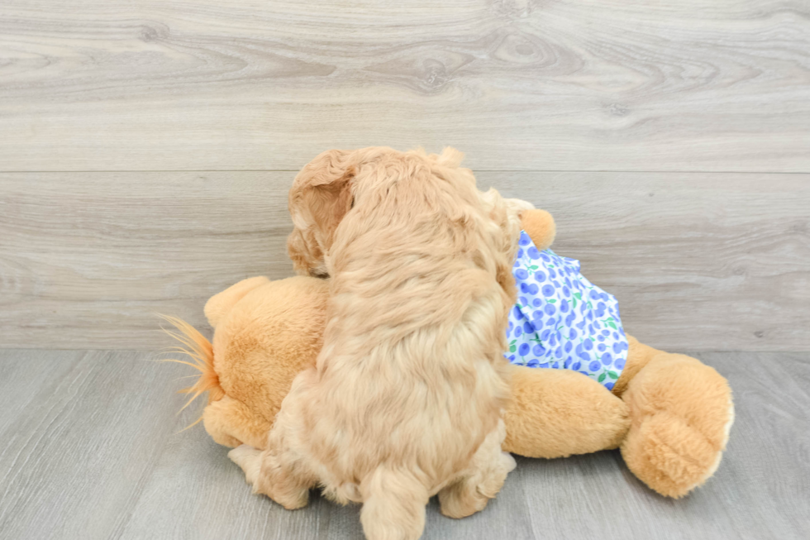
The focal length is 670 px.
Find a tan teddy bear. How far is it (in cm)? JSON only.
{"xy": [536, 417], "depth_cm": 55.7}
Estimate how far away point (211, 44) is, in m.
0.615
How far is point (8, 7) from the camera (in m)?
0.615
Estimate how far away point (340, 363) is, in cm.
46.2
